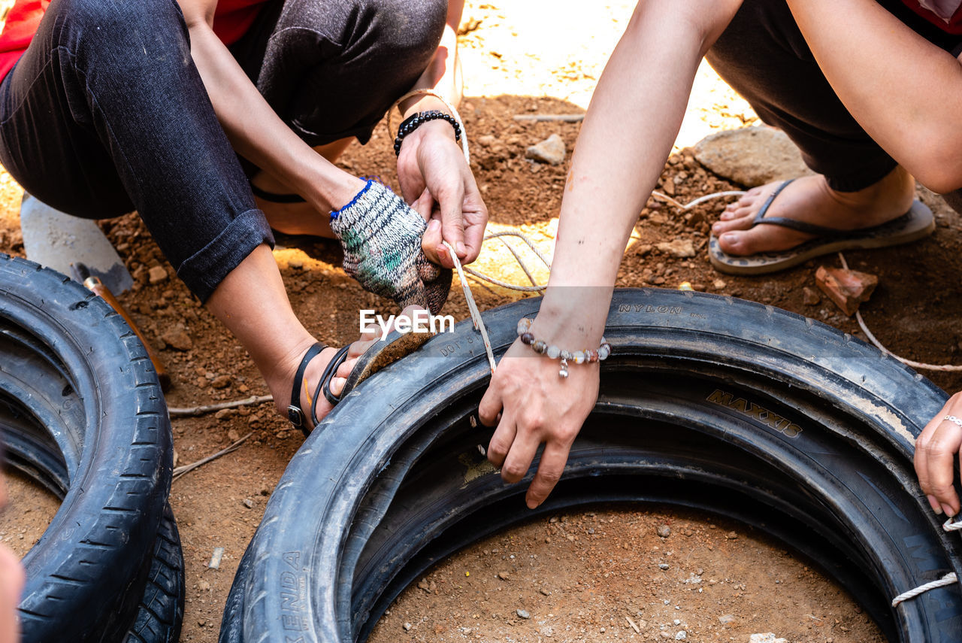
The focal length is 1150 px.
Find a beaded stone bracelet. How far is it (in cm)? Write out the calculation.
Position in the image: (558, 351)
Endpoints: (518, 335), (607, 358)
Size in pixels = √((607 − 518)² + (358 − 335)²) = 92 px
Actual size ≈ 7.6 cm
Distance from the camera = focal length × actual size / size in pixels = 1150 × 7.6 / 92 = 95.0 cm
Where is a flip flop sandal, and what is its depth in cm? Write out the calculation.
Position in the image: (824, 241)
Endpoints: (708, 256), (933, 222)
Size in pixels = √((933 − 708)² + (256 − 222)²) = 228 px
Actual size ≈ 27.2 cm
Distance from the camera = focal length × actual size / size in pixels = 1150 × 27.2 / 228 = 137.2 cm
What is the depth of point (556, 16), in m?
1.80
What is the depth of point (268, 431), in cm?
121.6
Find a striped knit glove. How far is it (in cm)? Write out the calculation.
Position in the image: (388, 250)
Endpoints: (351, 199), (437, 313)
Size in pixels = √((437 − 351)² + (313 − 199)²) = 143 px
Actual size ≈ 13.7 cm
Distance from the camera = focal length × actual size / size in pixels = 1150 × 13.7 / 143 = 110.2 cm
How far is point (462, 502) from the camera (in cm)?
106.2
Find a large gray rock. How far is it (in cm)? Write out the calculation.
Position in the image: (751, 156)
Endpoints: (694, 150), (813, 172)
Size in pixels = √((813 − 694)² + (172 − 150)²) = 121 px
Actual size ≈ 16.2 cm
Distance from the camera = focal length × actual size / size in pixels = 1150 × 16.2 / 121 = 154.0 cm
